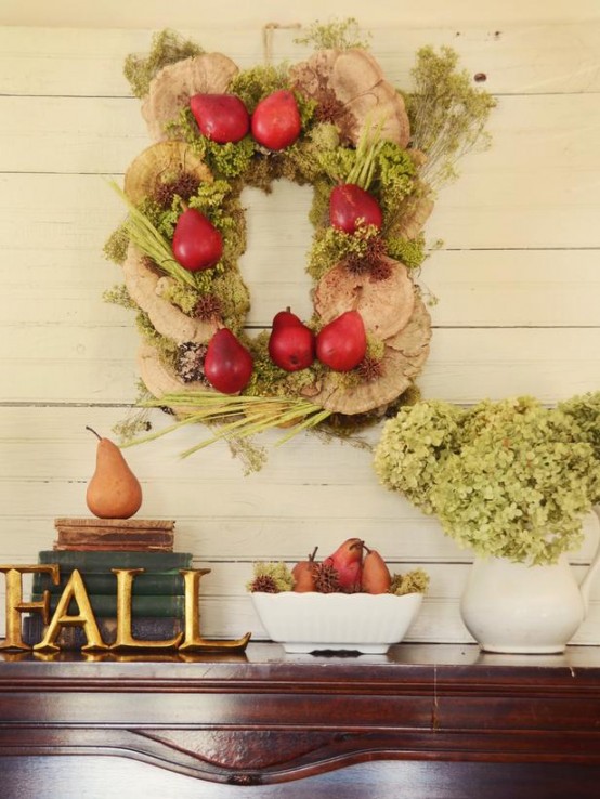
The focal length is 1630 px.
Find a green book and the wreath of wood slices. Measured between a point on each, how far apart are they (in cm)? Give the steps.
Green book: pixel (115, 560), depth ≈ 205.8 cm
Wreath of wood slices: pixel (209, 239), depth ≈ 216.5 cm
Gap across the image ≈ 43.1 cm
Depth gap = 216.5 − 205.8 = 10.7 cm
Straight-line distance = √(gap across the image² + depth gap²) = √(43.1² + 10.7²) = 44.4 cm
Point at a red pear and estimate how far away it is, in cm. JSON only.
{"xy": [227, 363], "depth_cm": 213.8}
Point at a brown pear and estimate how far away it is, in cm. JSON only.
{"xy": [112, 483], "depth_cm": 210.8}
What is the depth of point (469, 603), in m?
2.069
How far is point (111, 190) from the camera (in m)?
2.302
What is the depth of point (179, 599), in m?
2.057
